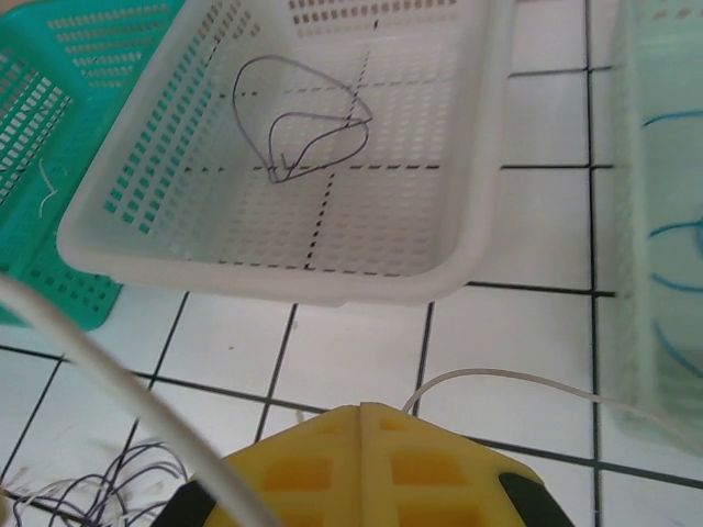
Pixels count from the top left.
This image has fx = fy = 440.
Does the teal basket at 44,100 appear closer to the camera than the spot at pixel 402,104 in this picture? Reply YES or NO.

NO

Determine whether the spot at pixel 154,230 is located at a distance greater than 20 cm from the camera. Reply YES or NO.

YES

